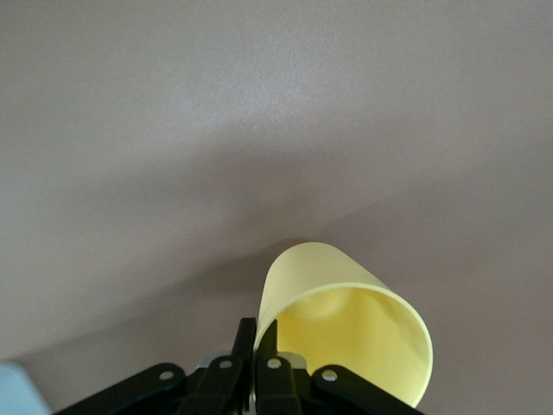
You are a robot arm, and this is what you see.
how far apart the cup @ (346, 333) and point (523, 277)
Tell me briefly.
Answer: I get 16.2 centimetres.
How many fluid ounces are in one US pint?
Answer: 16 fluid ounces
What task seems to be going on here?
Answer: A gripper seems to be picking up or moving an object over a plain surface.
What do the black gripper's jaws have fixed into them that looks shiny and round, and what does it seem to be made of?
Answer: Screws, seemingly metal
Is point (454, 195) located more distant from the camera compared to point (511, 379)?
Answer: no
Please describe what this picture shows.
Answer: A black gripper is at the rim of a pale yellow cup lying tilted against a plain grey surface, with part of a light blue object in the bottom left corner.
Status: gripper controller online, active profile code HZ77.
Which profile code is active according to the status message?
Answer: HZ77
